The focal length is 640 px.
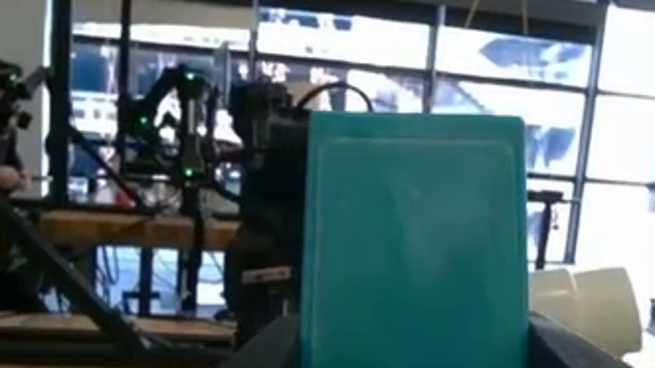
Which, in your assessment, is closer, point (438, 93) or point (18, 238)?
point (18, 238)

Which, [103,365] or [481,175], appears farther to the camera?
[103,365]

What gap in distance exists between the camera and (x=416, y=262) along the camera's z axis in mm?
99

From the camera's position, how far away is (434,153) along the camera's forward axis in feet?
0.340

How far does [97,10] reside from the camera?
12.152 ft

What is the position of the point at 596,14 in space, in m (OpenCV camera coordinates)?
(1.828, -1.144, 4.383)

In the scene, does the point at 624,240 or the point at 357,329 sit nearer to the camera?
the point at 357,329

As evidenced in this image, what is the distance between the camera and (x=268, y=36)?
171.77 inches

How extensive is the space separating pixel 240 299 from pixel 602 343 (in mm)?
359

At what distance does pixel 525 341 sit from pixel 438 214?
23mm

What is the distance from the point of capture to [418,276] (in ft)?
0.323

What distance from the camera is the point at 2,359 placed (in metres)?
0.696

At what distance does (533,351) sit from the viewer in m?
0.090

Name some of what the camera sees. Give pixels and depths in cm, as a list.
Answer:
- flat teal block (412, 317): 9.7 cm

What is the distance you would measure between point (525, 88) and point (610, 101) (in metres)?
0.609

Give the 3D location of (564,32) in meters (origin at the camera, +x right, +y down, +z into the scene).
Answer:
(1.612, -1.022, 4.385)

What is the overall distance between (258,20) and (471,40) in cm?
142.2

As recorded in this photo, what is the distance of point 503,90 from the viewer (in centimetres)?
439.6
